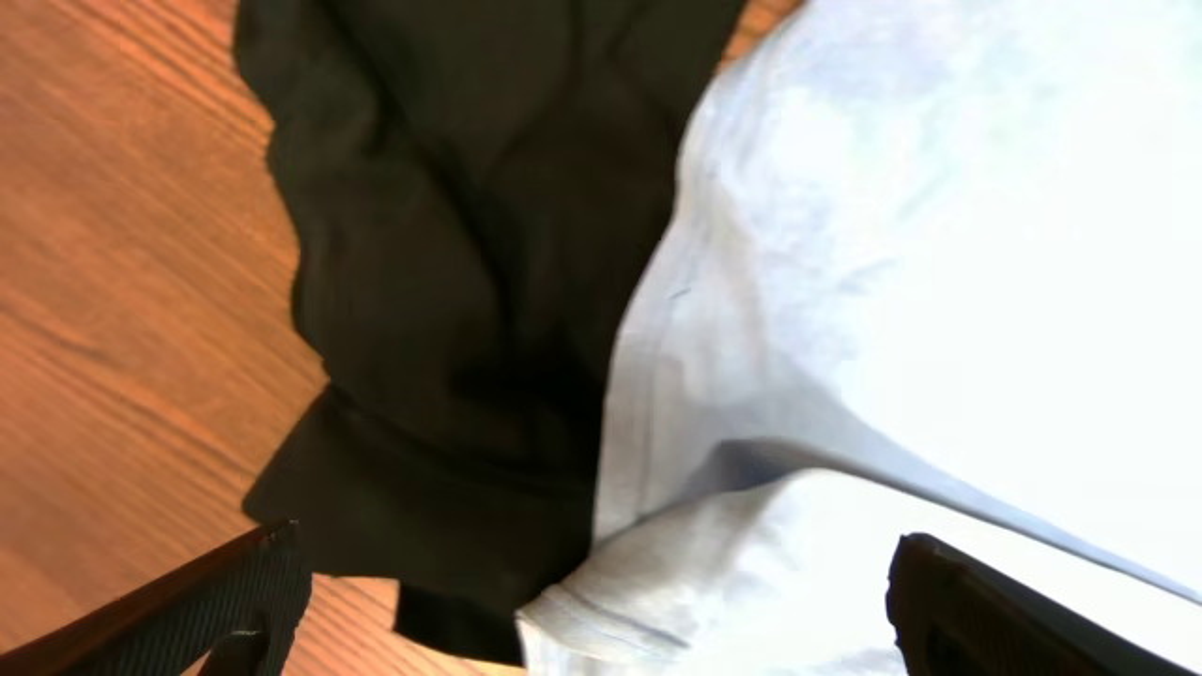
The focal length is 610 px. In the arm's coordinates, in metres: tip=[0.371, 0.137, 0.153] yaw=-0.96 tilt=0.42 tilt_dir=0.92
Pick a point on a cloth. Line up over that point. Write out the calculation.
Cloth: at (908, 357)
Going straight down, the gripper lands at: (651, 404)
Gap right in the image ≈ 0.098 m
Gap up in the image ≈ 0.020 m
Image right, in the arm's axes = (cos(yaw), sin(yaw)) = (cos(-0.96), sin(-0.96)) = (0.574, -0.819)
Image up, in the arm's axes = (-sin(yaw), cos(yaw)) = (0.819, 0.574)
Move = gap right × image right + gap up × image up = 0.098 × (0.574, -0.819) + 0.020 × (0.819, 0.574) = (0.073, -0.069) m
New position = tip + move = (0.371, 0.137) + (0.073, -0.069) = (0.444, 0.068) m
Length of the move = √(0.073² + (-0.069)²) = 0.100 m
Lined up before the move (within 0.02 m)? 0.100 ≥ 0.02, so no
